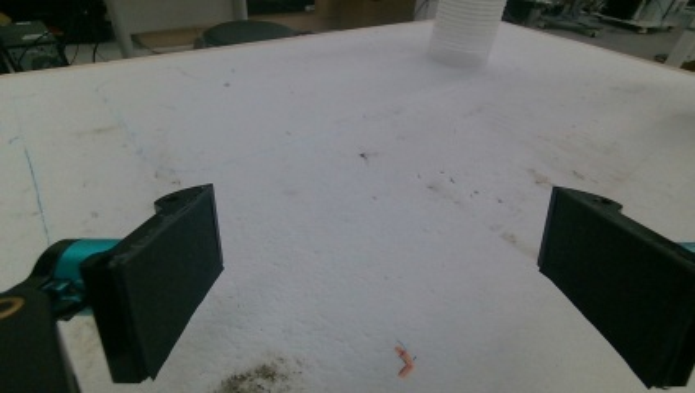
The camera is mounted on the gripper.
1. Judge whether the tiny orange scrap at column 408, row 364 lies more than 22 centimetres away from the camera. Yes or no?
no
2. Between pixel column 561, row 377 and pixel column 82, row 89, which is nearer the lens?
pixel column 561, row 377
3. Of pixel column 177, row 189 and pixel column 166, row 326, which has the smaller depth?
pixel column 166, row 326
